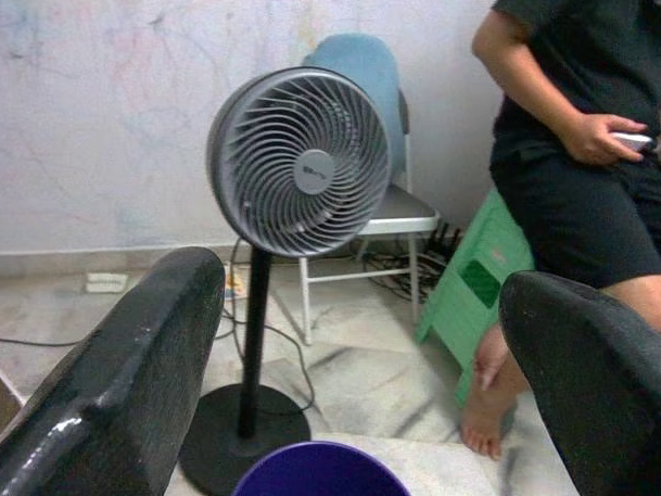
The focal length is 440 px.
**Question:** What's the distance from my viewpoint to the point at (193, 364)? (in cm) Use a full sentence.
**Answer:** The depth of the point at (193, 364) is 8.2 centimeters.

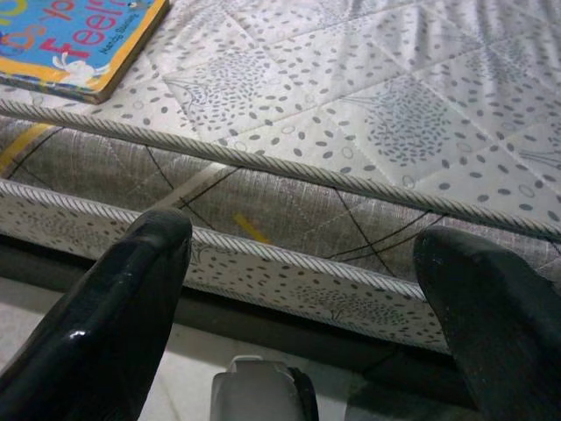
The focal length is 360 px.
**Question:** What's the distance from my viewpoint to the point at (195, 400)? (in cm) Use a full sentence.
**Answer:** The depth of the point at (195, 400) is 51.9 centimeters.

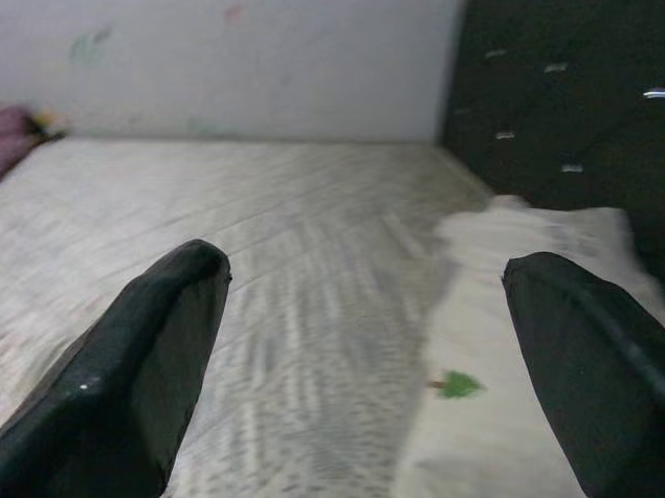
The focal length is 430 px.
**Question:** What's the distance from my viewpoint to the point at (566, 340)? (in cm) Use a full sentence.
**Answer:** The depth of the point at (566, 340) is 7.9 centimeters.

